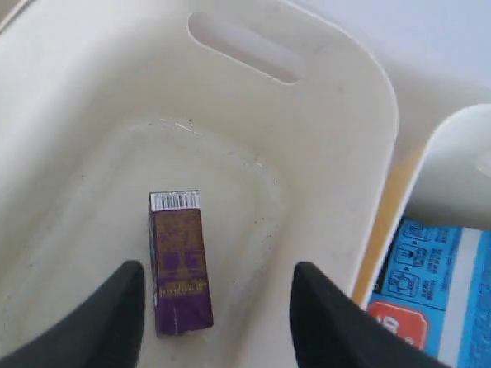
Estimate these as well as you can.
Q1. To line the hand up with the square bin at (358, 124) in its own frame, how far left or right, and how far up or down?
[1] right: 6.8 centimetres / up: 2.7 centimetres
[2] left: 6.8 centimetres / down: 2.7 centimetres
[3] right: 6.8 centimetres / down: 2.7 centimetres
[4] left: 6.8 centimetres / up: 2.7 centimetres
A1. [1] right: 6.8 centimetres / up: 2.7 centimetres

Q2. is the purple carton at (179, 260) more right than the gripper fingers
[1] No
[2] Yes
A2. [1] No

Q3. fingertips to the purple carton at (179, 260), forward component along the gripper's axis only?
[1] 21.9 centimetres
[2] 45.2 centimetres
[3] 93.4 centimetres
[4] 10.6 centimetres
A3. [4] 10.6 centimetres

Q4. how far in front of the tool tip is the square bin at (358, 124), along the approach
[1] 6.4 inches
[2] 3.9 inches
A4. [2] 3.9 inches

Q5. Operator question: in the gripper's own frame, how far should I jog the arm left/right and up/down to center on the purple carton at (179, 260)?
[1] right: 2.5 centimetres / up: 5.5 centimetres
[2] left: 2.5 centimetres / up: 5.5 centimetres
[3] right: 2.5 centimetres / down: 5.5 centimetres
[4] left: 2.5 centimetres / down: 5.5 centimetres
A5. [4] left: 2.5 centimetres / down: 5.5 centimetres

